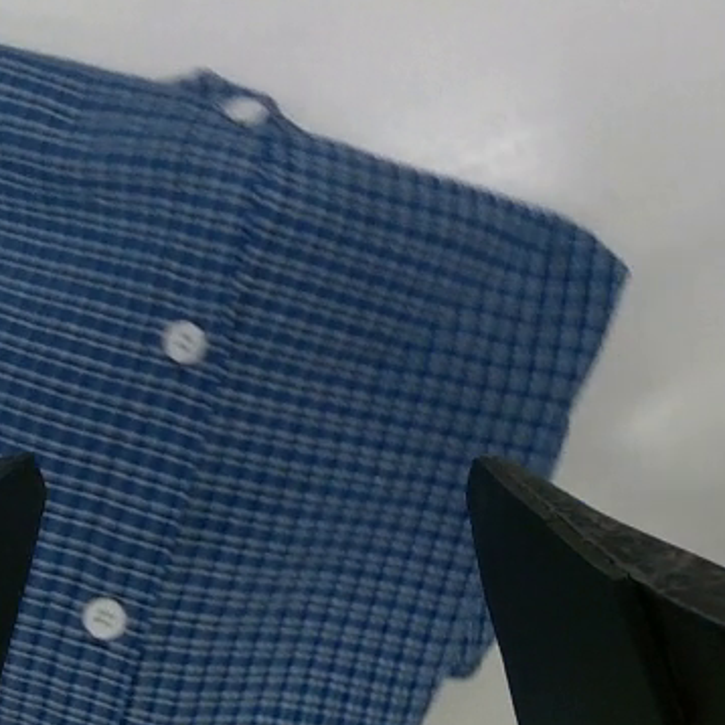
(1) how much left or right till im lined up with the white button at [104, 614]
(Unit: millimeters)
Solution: 51 millimeters to the left
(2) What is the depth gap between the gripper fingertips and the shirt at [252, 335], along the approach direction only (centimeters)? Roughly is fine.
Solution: around 9 centimeters
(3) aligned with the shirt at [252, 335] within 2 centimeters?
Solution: no
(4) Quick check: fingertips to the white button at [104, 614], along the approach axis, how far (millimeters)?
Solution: around 19 millimeters
